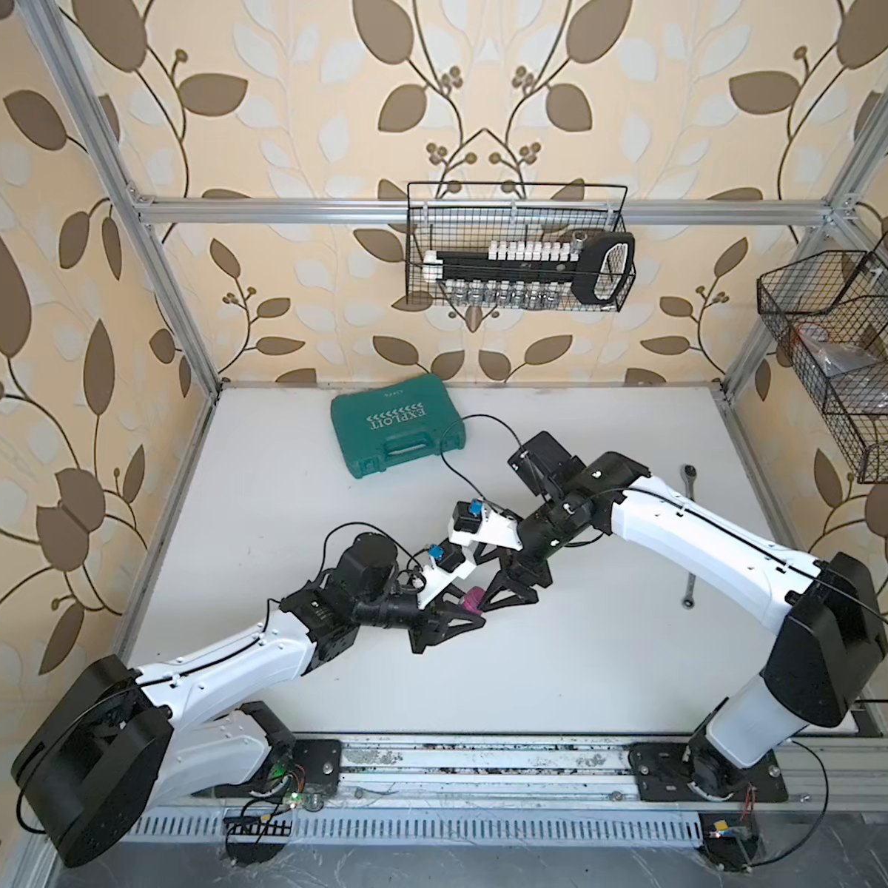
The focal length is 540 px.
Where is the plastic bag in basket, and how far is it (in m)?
(859, 379), 0.711 m
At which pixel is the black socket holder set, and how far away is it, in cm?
(510, 275), 88.2 cm
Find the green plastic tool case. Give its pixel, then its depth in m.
(390, 425), 1.096 m
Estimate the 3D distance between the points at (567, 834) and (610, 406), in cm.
80.1
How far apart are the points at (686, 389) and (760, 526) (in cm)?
34.7
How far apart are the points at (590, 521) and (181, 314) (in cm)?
92.7
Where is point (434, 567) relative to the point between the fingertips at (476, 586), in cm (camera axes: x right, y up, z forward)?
-5.8, 4.3, -7.5
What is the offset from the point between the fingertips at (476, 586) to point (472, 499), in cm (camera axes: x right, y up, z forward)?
-1.1, 12.9, -8.1
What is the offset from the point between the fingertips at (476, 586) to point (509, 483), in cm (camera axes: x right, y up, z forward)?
3.7, 14.7, -6.0
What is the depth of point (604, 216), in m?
0.93
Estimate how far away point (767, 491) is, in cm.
108.8
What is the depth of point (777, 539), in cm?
99.2
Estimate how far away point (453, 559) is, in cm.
67.2
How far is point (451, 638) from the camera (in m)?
0.73
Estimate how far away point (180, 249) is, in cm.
102.2
